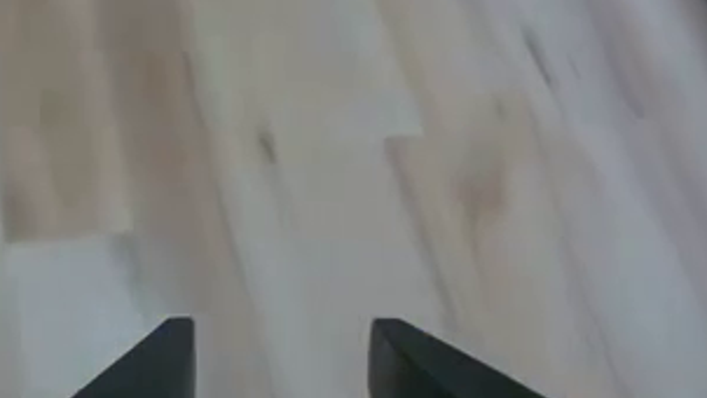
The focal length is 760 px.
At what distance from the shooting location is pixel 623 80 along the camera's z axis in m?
0.404

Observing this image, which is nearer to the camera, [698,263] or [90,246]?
[90,246]

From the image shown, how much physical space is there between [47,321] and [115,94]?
9.0 centimetres

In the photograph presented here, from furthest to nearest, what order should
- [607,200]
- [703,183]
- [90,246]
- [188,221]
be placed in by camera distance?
[703,183], [607,200], [188,221], [90,246]

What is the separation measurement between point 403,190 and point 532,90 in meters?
0.097

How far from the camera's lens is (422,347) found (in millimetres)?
96

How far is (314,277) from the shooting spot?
27.9 cm

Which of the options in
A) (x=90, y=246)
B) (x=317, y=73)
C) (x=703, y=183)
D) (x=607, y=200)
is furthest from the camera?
(x=703, y=183)

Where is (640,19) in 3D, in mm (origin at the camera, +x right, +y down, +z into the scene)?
(147, -94, 433)

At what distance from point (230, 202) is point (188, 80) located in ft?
0.172

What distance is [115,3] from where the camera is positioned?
0.288m

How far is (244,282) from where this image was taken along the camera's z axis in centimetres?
26.5

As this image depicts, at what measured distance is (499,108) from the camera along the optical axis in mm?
358

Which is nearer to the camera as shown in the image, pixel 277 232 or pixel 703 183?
pixel 277 232

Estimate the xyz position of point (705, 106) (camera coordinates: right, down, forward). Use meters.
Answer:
(0.175, -0.047, 0.425)

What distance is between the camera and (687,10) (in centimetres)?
45.5

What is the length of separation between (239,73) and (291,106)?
0.024 metres

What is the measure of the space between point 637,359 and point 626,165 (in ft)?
0.309

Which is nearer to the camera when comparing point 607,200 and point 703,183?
point 607,200

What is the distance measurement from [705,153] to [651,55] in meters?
0.057

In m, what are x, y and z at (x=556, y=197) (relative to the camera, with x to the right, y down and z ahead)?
(0.085, 0.000, 0.350)

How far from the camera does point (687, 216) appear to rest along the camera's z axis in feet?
1.254

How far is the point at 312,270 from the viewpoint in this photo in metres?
0.280
